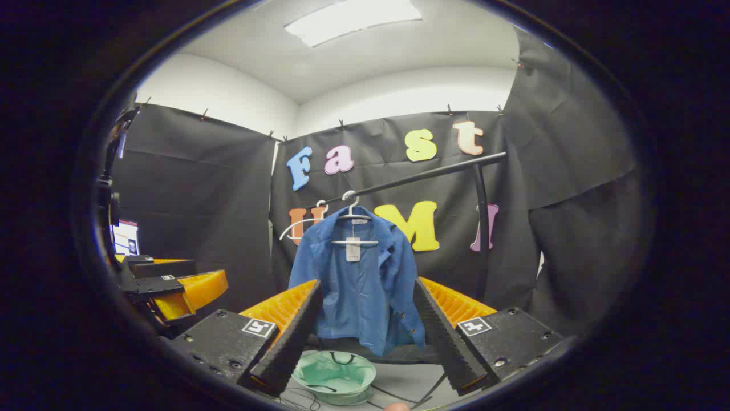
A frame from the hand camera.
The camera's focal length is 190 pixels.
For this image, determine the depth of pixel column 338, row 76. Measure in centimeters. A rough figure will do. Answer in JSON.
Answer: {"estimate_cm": 161}
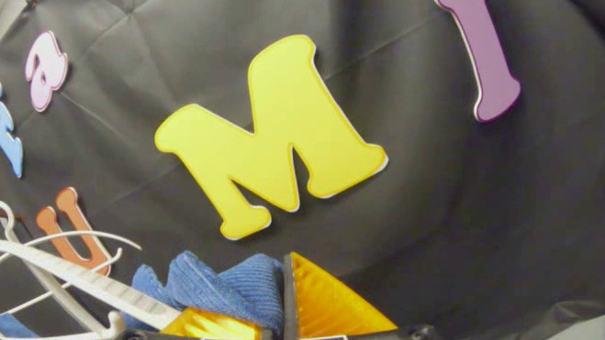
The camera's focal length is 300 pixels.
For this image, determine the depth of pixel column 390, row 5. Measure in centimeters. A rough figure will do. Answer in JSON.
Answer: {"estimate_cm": 41}
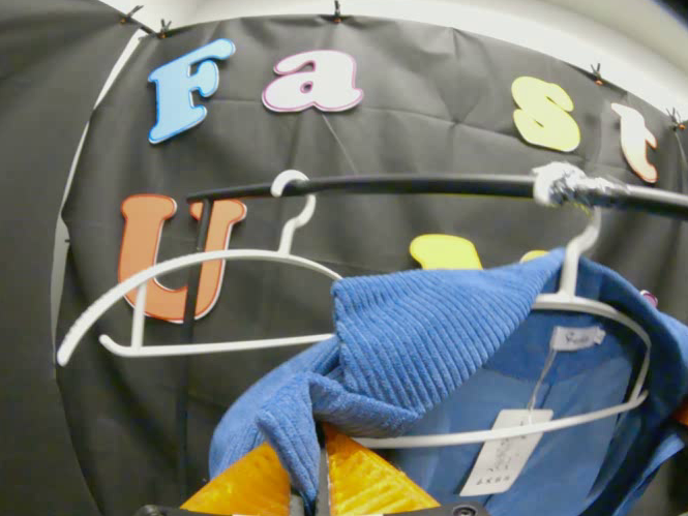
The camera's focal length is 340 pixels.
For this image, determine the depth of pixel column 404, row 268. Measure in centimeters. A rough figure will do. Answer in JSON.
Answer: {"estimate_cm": 59}
